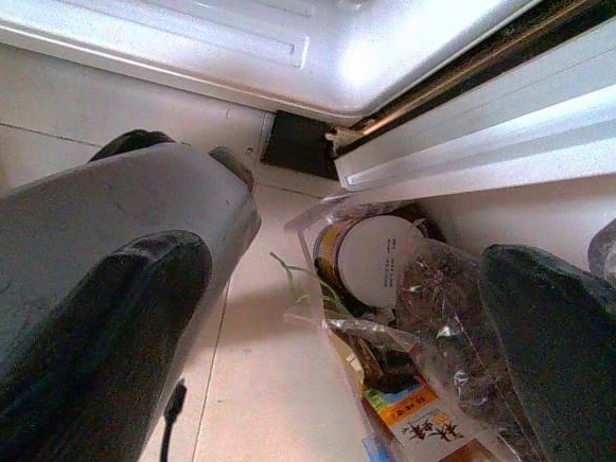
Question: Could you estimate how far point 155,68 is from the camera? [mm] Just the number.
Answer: 448

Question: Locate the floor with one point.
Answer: 259,400

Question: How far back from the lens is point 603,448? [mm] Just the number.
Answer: 66

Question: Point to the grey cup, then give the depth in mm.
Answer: not visible

